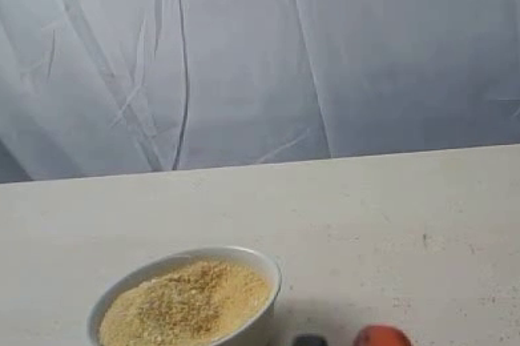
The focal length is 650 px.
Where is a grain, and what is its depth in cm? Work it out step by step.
Pixel: (181, 310)
Edges: (100, 341), (264, 279)
Apparent size = √((264 - 100)² + (341 - 279)²) = 175 px
True size ≈ 10.9 cm
Depth = focal length × true size / apparent size = 650 × 10.9 / 175 = 40.5 cm
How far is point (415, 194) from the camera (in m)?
0.61
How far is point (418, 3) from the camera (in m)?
0.74
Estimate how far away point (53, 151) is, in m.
0.97
